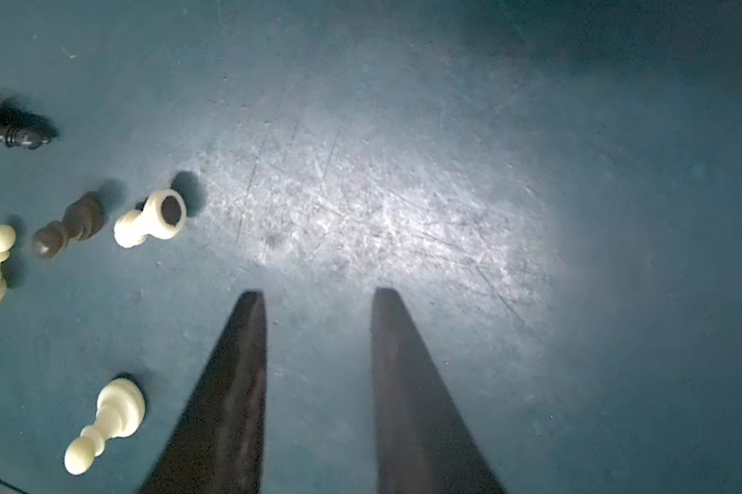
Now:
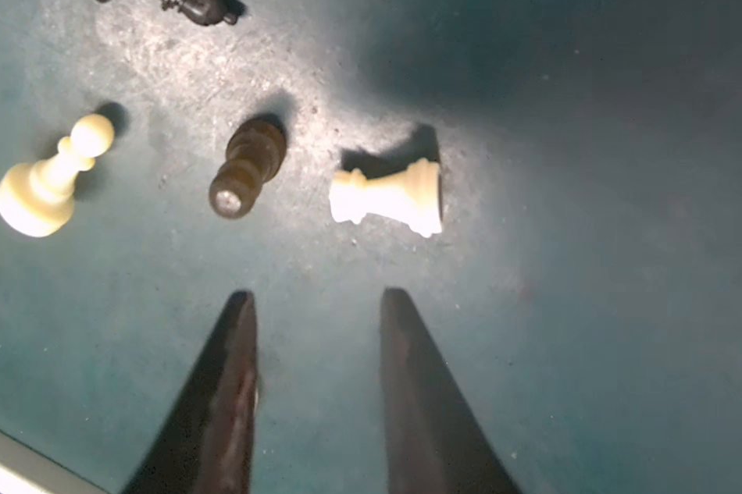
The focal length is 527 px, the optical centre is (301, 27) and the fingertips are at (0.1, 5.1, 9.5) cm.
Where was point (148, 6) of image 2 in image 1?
[4, 151]
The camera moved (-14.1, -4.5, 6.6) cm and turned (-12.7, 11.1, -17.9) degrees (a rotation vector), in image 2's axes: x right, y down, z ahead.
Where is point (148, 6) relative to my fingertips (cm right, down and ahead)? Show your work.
Same point in image 1: (4, 151)
Lens distortion: small
With the camera's turn undone = (4, 151) rotated by (12.7, -11.1, 17.9) degrees = (-154, -84)
Disparity in x = -154 - 148 = -302 px
Pixels from centre = -154 - 301 = -455 px
Depth = (focal length · move right - pixels from centre · move ahead) / disparity = (527 · (-14.1) - (-455) · 6.6) / (-302) = (-7430.7 - (-3003)) / (-302) = -4427.7 / (-302) = 14.7 cm
Right of the camera = (x - centre x) · depth / focal length = (148 - 301) · 14.7 / 527 = -4.3 cm
Down from the camera = (y - centre y) · depth / focal length = (6 - 27) · 14.7 / 527 = -0.6 cm
Offset = (right, down, depth) - fingertips = (-4.3, -0.6, 14.7) - (0.1, 5.1, 9.5) = (-4.4, -5.7, 5.2) cm
If I closed now, would that point be between the fingertips? no
